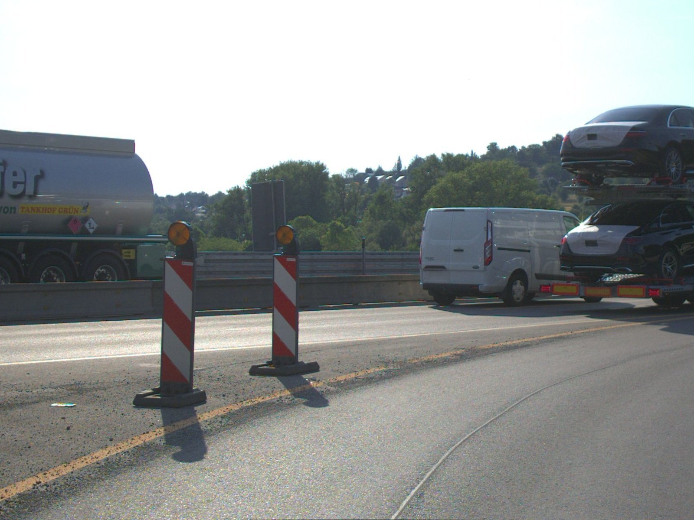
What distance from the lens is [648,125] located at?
2641 centimetres

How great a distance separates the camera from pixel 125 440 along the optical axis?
404 inches

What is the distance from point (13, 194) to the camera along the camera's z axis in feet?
92.9

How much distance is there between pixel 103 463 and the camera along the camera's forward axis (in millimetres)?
9376

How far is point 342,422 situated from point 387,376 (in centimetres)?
358

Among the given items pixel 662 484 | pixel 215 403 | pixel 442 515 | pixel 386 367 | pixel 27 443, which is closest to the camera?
pixel 442 515

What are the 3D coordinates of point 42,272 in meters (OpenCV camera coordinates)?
(-5.91, 0.24, 28.84)

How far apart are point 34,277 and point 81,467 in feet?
66.2

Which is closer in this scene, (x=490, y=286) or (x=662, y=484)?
(x=662, y=484)

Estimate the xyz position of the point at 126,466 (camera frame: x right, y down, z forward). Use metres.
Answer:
(-1.37, 1.28, 9.23)

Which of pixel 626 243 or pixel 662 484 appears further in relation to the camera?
pixel 626 243

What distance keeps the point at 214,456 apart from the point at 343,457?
870 mm

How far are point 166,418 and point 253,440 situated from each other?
4.35ft

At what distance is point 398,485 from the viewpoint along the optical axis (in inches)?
342

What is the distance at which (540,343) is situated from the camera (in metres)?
19.8

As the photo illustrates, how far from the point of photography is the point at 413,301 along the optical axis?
3072 centimetres

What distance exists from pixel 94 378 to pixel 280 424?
13.0ft

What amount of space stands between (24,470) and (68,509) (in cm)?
120

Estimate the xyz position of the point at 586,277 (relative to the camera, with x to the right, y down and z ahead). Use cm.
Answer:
(447, 33, 2775)

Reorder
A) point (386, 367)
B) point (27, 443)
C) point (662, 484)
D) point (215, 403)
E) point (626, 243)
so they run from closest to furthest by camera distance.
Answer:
point (662, 484) → point (27, 443) → point (215, 403) → point (386, 367) → point (626, 243)

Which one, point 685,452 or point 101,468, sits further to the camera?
point 685,452

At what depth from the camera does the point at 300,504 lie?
318 inches

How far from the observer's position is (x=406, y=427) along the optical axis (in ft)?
36.9
